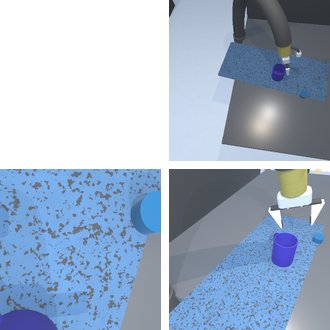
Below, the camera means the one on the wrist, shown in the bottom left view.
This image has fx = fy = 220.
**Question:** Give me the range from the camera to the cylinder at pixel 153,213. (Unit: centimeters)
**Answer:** Roughly 22.8 centimeters from the viewpoint.

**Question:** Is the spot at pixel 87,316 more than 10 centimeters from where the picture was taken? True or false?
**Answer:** true

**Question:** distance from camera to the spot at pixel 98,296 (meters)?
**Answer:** About 0.227 meters from the camera.

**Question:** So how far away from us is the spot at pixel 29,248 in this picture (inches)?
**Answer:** Roughly 8.4 inches from the viewpoint.

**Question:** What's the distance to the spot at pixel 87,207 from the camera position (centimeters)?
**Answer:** 23.2 centimeters or so.

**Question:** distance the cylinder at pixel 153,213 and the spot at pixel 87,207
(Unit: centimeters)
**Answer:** roughly 6.8 centimeters

